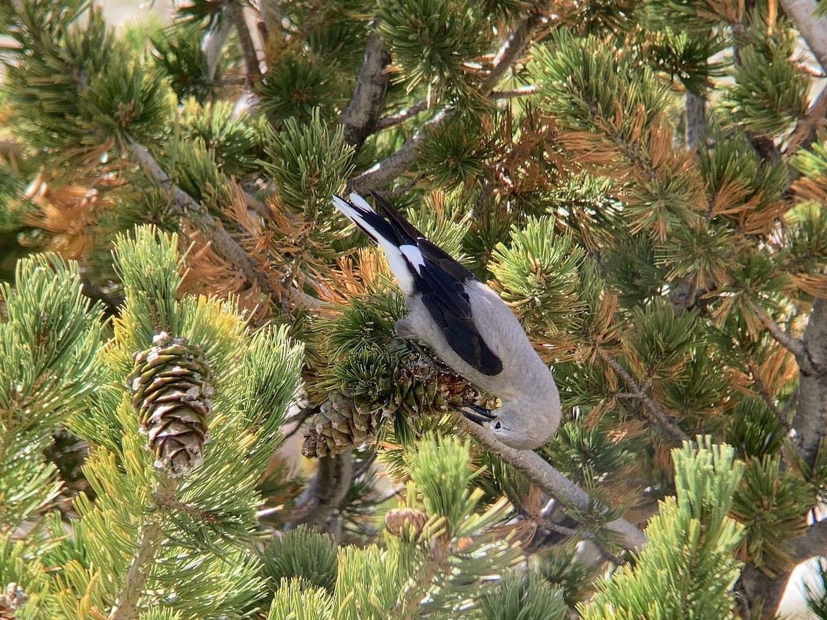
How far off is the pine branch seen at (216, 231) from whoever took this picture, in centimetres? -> Roughly 103.5 centimetres from the viewpoint.
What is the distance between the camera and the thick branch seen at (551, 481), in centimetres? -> Looks like 104.7 centimetres.
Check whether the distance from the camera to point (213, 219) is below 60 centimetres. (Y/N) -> N
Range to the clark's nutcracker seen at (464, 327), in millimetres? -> Somewhere near 1060 millimetres.
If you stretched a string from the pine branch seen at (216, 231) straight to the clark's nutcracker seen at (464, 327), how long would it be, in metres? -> Estimated: 0.238 metres.
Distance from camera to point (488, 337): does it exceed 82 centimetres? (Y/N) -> Y
